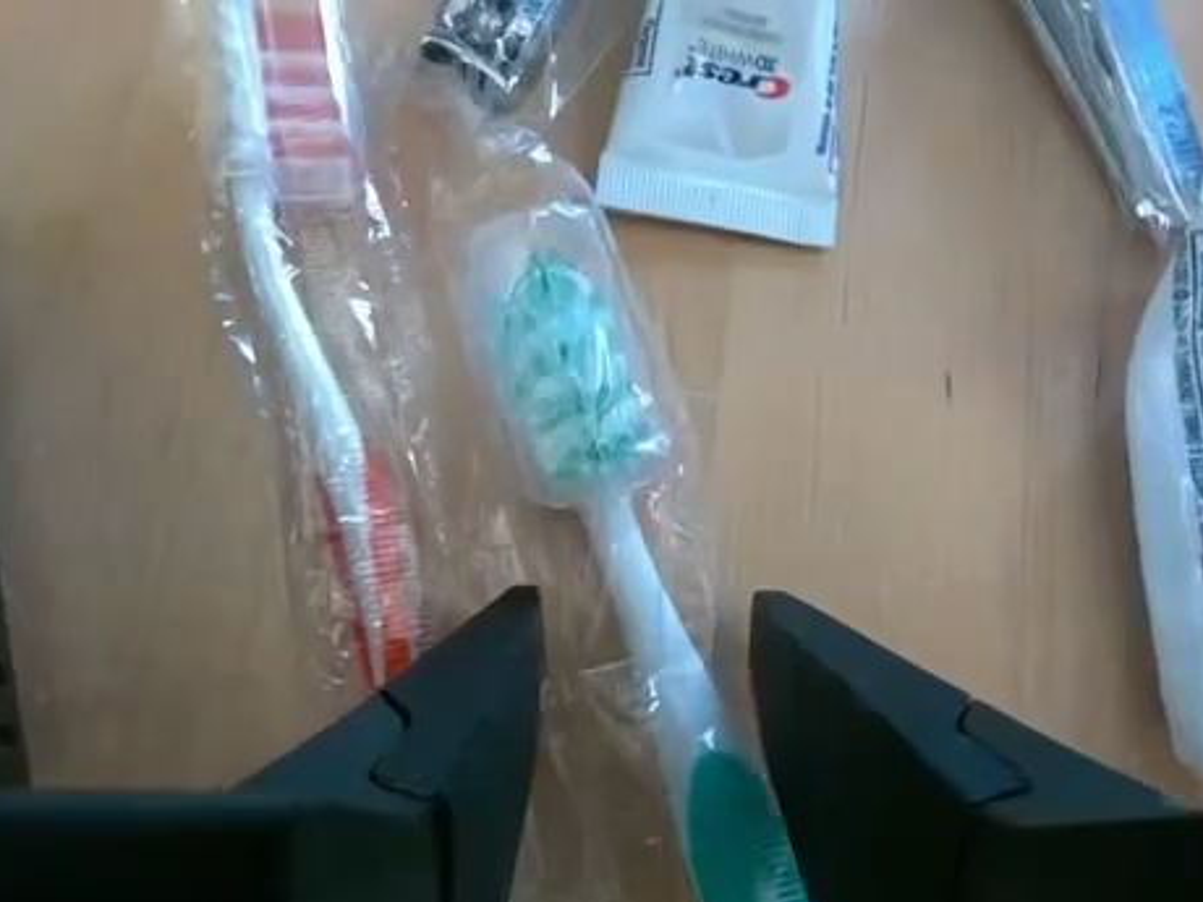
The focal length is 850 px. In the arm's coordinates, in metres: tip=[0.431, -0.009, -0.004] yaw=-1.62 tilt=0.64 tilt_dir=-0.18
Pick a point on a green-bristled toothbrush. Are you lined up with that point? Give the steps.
Green-bristled toothbrush: pixel (597, 495)
Spot straight below the gripper: (643, 626)
Error right in the image ~ -0.008 m
Error up in the image ~ 0.015 m
Image right, in the arm's axes = (cos(yaw), sin(yaw)) = (cos(-1.62), sin(-1.62)) = (-0.049, -0.999)
Image up, in the arm's axes = (-sin(yaw), cos(yaw)) = (0.999, -0.049)
Move = error right * image right + error up * image up = -0.008 * (-0.049, -0.999) + 0.015 * (0.999, -0.049) = (0.015, 0.007) m
Target = tip + move = (0.431, -0.009) + (0.015, 0.007) = (0.446, -0.002) m
Length of the move = sqrt(0.015**2 + 0.007**2) = 0.017 m
Lined up (within 0.02 m)? 0.017 < 0.02, so yes
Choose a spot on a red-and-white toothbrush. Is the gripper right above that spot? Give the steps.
Red-and-white toothbrush: pixel (317, 393)
Spot straight below the gripper: (643, 626)
Error right in the image ~ -0.045 m
Error up in the image ~ 0.031 m
Image right, in the arm's axes = (cos(yaw), sin(yaw)) = (cos(-1.62), sin(-1.62)) = (-0.049, -0.999)
Image up, in the arm's axes = (-sin(yaw), cos(yaw)) = (0.999, -0.049)
Move = error right * image right + error up * image up = -0.045 * (-0.049, -0.999) + 0.031 * (0.999, -0.049) = (0.033, 0.043) m
Target = tip + move = (0.431, -0.009) + (0.033, 0.043) = (0.464, 0.034) m
Length of the move = sqrt(0.033**2 + 0.043**2) = 0.054 m
Lined up (within 0.02 m)? 0.054 >= 0.02, so no
